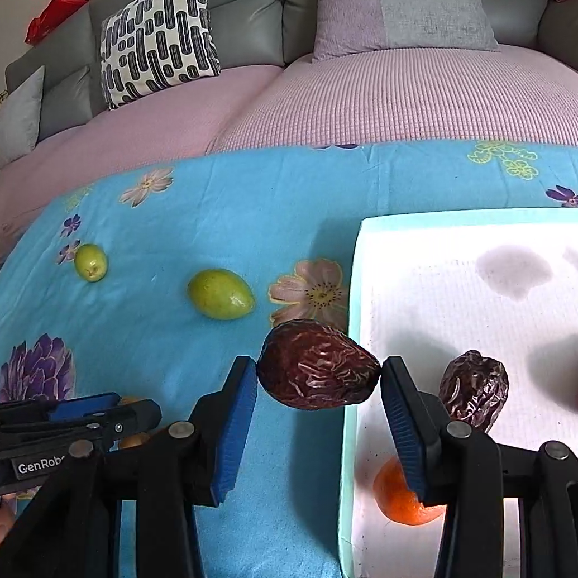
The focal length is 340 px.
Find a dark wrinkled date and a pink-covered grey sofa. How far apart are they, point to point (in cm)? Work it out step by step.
Dark wrinkled date: at (318, 366), depth ≈ 11.5 cm
Pink-covered grey sofa: at (372, 106), depth ≈ 43.1 cm
Difference in the image plane ≈ 28.1 cm
Depth difference = 43.1 - 11.5 = 31.6 cm
Distance = √(difference in the image plane² + depth difference²) = √(28.1² + 31.6²) = 42.3 cm
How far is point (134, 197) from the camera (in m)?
0.404
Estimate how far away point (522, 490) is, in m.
0.061
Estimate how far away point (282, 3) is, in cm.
75.3
